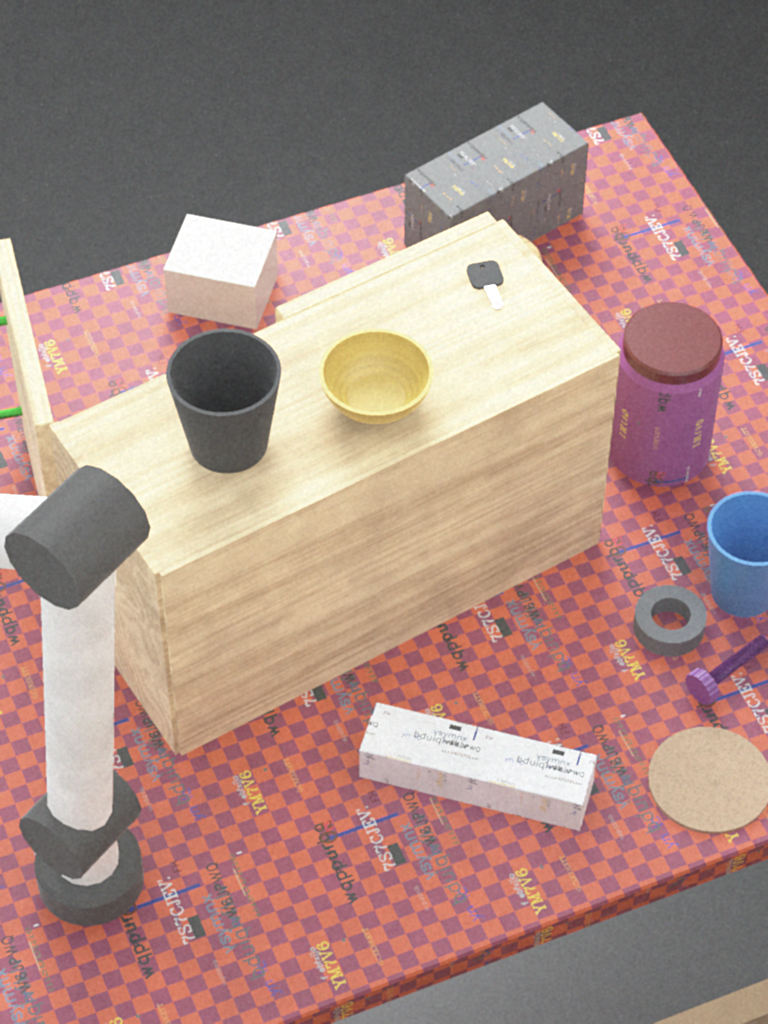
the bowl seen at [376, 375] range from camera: 6.4 ft
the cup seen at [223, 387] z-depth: 6.3 ft
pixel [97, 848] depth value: 6.1 ft
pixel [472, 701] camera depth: 6.8 ft
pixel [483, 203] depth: 7.5 ft
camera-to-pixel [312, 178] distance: 12.2 ft
